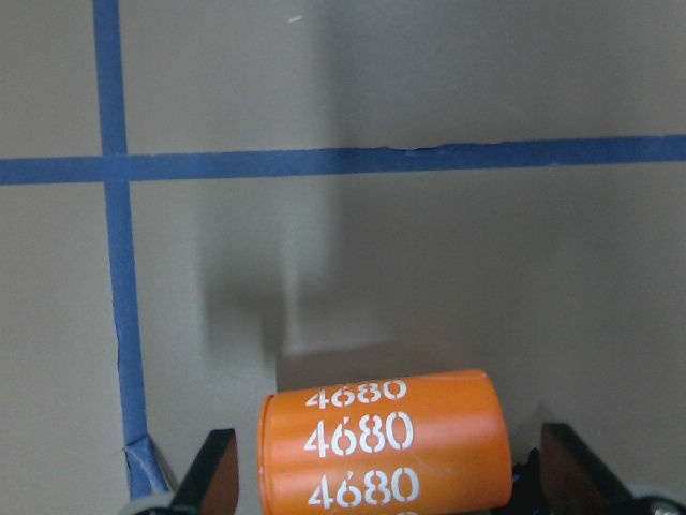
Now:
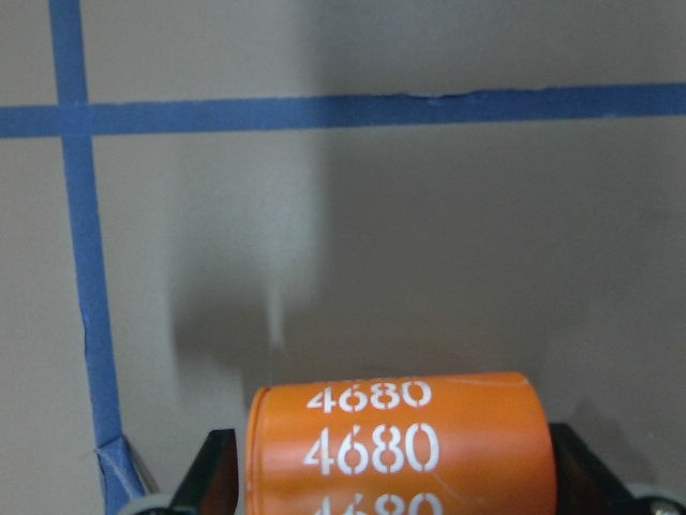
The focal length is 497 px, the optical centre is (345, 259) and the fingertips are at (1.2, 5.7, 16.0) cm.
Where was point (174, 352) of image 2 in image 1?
[195, 363]
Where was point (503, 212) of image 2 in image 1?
[468, 243]
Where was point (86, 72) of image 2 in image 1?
[126, 130]
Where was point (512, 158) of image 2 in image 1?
[475, 198]
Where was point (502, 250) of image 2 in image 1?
[468, 274]
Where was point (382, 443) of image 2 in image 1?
[367, 429]
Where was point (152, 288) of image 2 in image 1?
[177, 308]
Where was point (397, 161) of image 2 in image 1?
[380, 201]
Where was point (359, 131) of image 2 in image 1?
[349, 177]
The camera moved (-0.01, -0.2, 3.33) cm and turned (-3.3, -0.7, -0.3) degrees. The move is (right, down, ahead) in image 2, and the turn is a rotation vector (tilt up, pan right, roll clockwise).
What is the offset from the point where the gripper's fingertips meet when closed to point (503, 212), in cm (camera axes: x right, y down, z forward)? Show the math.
Same point in image 1: (468, 243)
Lens distortion: small
Without the rotation = (468, 243) rotated by (3.3, 0.7, 0.3) degrees = (475, 215)
Shift in x = 475 - 503 = -28 px
Pixels from centre = 475 - 345 = 130 px
Depth = (focal length * move right - pixels from centre * move ahead) / shift = (497 * (-0.01) - 130 * 3.33) / (-28) = (-4.97 - 432.9) / (-28) = -437.87 / (-28) = 15.6 cm
Right of the camera = (x - centre x) * depth / focal length = (503 - 345) * 15.6 / 497 = 5.0 cm
Down from the camera = (y - centre y) * depth / focal length = (212 - 259) * 15.6 / 497 = -1.5 cm
Offset = (right, down, depth) - fingertips = (5.0, -1.5, 15.6) - (1.2, 5.7, 16.0) = (3.8, -7.2, -0.4) cm
Would closing now pinch that exact spot? no
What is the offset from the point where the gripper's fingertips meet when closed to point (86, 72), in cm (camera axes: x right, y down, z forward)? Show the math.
Same point in image 1: (126, 130)
Lens distortion: small
Without the rotation = (126, 130) rotated by (3.3, 0.7, 0.3) degrees = (130, 99)
Shift in x = 130 - 86 = 44 px
Pixels from centre = 130 - 345 = -215 px
Depth = (focal length * move right - pixels from centre * move ahead) / shift = (497 * (-0.01) - (-215) * 3.33) / 44 = (-4.97 - (-715.95)) / 44 = 710.98 / 44 = 16.2 cm
Right of the camera = (x - centre x) * depth / focal length = (86 - 345) * 16.2 / 497 = -8.4 cm
Down from the camera = (y - centre y) * depth / focal length = (72 - 259) * 16.2 / 497 = -6.1 cm
Offset = (right, down, depth) - fingertips = (-8.4, -6.1, 16.2) - (1.2, 5.7, 16.0) = (-9.6, -11.8, 0.2) cm
Would closing now pinch that exact spot? no
